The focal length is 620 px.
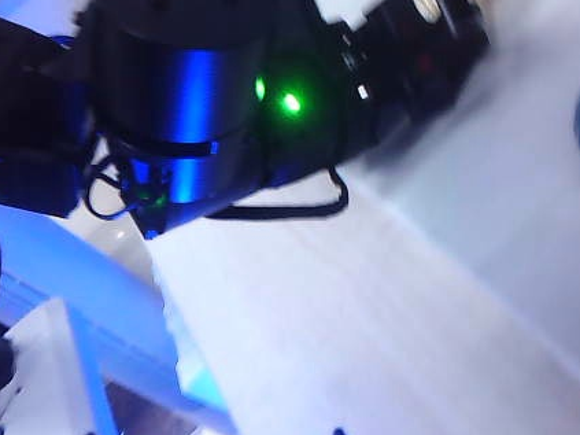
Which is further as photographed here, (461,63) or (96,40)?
(461,63)

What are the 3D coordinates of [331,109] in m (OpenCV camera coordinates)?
(0.018, -0.046, 0.264)

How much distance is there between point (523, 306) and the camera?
0.26m

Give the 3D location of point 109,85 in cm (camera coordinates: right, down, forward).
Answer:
(-5.6, -4.1, 19.2)

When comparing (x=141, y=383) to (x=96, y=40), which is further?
(x=141, y=383)

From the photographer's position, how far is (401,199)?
1.072ft

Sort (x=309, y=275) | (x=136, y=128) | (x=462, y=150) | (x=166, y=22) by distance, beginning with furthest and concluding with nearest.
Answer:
1. (x=309, y=275)
2. (x=462, y=150)
3. (x=136, y=128)
4. (x=166, y=22)

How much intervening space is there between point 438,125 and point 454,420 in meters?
0.15

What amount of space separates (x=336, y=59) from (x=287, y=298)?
19.1 centimetres

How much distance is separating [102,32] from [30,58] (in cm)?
6.2

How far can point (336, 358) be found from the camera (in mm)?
366

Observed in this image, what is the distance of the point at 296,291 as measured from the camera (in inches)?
16.21

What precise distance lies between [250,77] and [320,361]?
0.22m

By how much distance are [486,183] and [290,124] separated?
0.11m

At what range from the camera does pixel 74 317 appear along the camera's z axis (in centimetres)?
54.0

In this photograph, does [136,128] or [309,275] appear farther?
[309,275]

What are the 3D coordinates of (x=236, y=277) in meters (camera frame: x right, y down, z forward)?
(-0.039, 0.044, 0.452)

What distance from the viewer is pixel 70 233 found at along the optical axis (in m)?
0.94

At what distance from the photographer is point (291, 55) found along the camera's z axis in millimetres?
262

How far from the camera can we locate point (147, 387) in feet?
3.42

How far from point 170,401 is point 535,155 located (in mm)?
923

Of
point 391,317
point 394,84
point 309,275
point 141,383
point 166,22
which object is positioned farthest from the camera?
point 141,383

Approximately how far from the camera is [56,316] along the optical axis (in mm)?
534
